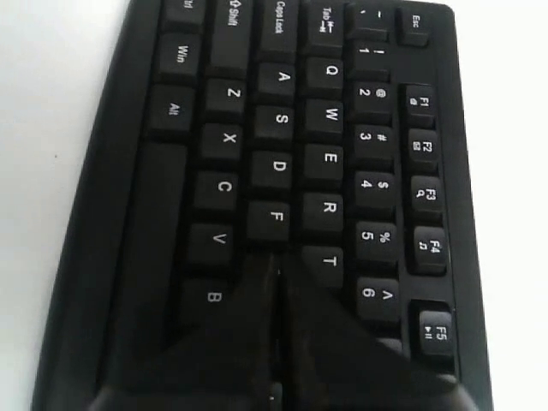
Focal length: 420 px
(1) Determine whether the gripper is lined up with the keyboard near (275, 126) to a tolerance of 2 cm. (yes/no)
Solution: no
(2) How big a vertical shift, in the gripper's frame, aims the gripper at the key near (231, 38)? No need to be exact.
Solution: up: 7 cm
(3) How far should the end effector advance along its axis to be level with the keyboard near (275, 126)? No need to be exact.
Solution: about 5 cm
(4) Going 16 cm along the direction the fingers point: short of the key near (231, 38) still? (yes/no)
Solution: no
(5) Looking at the image, is the key near (231, 38) situated on the gripper's left or right?
Solution: left
